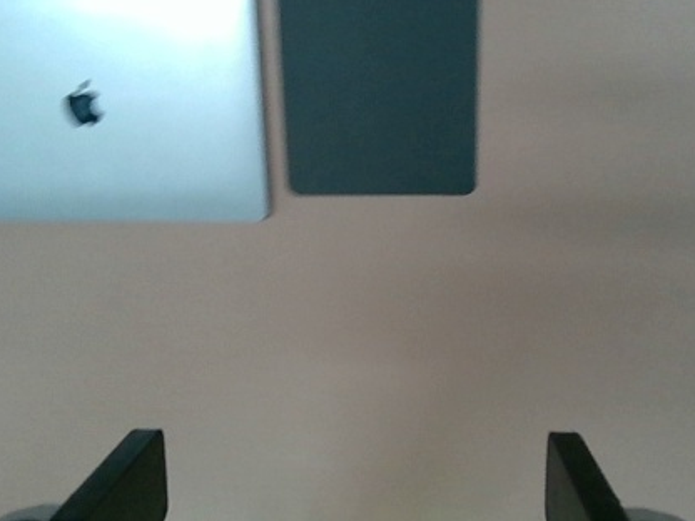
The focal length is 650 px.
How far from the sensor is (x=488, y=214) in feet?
1.829

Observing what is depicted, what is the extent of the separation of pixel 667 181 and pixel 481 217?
6.36 inches

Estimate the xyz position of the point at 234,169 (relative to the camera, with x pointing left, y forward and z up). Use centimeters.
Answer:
(9.6, 56.1, 7.9)

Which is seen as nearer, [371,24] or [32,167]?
[371,24]

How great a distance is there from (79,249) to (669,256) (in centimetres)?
53.2

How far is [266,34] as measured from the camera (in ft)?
1.707

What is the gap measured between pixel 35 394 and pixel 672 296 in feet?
2.029

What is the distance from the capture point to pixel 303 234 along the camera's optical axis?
582 mm

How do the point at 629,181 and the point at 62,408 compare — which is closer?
the point at 629,181

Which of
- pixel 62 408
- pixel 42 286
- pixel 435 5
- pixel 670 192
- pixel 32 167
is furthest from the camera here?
pixel 62 408

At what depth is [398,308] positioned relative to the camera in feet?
1.962

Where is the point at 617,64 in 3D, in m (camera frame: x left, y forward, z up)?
(-0.220, 0.502, 0.160)

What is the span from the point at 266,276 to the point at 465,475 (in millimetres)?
285

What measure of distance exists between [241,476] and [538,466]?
30.1 centimetres

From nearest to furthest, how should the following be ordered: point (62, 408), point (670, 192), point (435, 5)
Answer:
point (435, 5) < point (670, 192) < point (62, 408)

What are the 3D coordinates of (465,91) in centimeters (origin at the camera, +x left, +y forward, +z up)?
(-9.7, 52.1, 14.0)

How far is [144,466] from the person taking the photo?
145 millimetres

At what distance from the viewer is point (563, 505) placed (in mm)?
137

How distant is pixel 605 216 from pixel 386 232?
192 millimetres

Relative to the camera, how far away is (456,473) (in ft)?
2.157

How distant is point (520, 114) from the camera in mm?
524

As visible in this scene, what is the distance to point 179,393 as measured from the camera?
655 mm

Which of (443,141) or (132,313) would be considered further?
(132,313)
